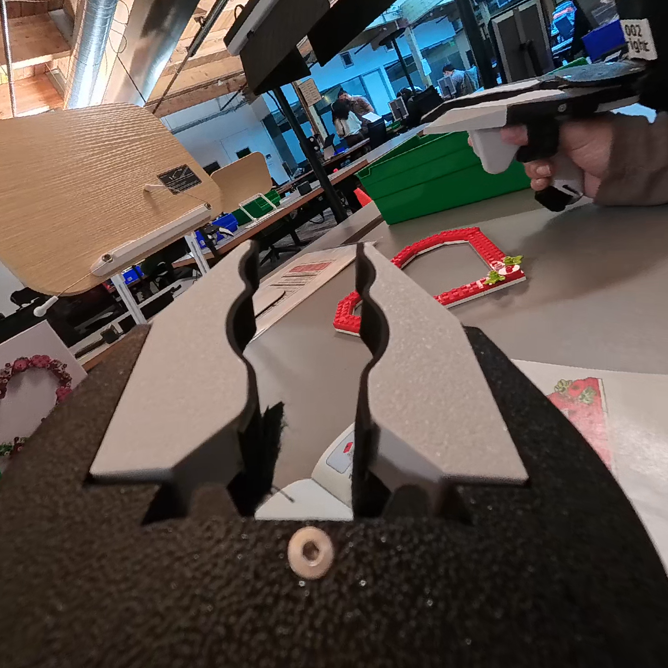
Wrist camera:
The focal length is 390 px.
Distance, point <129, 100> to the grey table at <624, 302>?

5.501 m

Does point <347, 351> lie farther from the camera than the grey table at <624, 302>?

yep

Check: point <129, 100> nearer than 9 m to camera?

yep

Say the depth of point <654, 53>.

0.270 m

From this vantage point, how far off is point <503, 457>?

0.071 m

